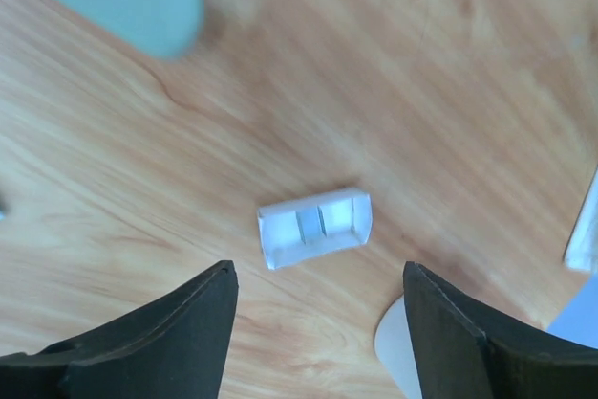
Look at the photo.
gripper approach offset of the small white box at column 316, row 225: 2.1 inches
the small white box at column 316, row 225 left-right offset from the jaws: right by 0.1 inches
